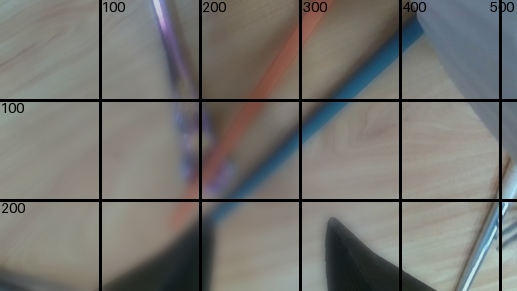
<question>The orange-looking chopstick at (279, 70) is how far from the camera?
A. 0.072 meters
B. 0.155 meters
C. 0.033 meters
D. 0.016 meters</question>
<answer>B</answer>
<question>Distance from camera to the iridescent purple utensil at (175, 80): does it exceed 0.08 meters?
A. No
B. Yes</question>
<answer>B</answer>
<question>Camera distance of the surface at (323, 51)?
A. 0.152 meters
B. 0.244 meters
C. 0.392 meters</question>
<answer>A</answer>
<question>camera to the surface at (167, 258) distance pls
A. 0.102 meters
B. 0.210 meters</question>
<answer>A</answer>
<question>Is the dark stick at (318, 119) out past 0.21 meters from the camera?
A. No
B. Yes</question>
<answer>A</answer>
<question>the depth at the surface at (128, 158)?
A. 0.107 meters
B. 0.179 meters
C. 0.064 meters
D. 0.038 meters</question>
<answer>B</answer>
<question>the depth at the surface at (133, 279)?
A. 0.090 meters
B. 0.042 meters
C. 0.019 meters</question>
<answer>A</answer>
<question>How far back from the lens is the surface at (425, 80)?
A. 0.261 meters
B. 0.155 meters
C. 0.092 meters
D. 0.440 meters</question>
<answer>B</answer>
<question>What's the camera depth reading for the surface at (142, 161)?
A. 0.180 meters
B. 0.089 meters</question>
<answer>A</answer>
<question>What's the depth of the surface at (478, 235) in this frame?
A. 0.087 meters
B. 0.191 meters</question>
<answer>B</answer>
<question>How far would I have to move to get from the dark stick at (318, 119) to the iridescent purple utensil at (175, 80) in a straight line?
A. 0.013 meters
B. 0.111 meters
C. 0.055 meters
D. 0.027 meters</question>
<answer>C</answer>
